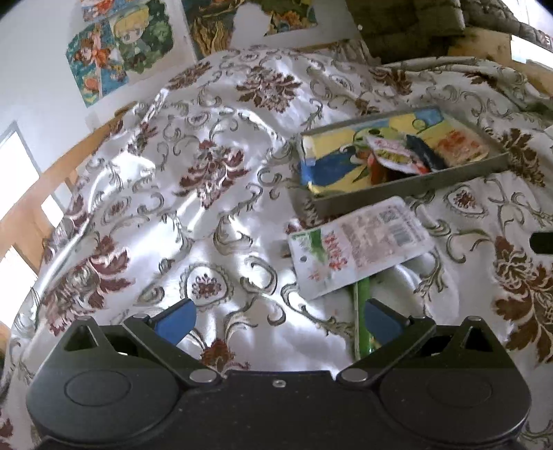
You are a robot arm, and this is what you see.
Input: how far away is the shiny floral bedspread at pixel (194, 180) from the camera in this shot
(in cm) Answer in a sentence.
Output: That's 49.1 centimeters.
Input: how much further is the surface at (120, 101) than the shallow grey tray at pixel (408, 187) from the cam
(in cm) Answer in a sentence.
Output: That's about 53.5 centimeters.
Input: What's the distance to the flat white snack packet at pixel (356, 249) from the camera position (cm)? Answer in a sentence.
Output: The depth is 27.8 centimeters.
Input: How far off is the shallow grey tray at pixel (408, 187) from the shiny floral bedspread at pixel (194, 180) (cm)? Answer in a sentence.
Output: I'd say 39.2 centimeters.
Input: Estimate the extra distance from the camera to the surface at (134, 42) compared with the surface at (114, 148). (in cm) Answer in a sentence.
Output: My estimate is 15.2 centimeters.
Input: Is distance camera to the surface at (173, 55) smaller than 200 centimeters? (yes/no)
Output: Yes
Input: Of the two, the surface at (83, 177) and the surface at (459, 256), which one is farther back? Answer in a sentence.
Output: My answer is the surface at (83, 177).
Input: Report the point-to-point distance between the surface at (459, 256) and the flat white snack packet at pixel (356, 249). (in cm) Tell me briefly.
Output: Roughly 13.1 centimeters in a straight line.
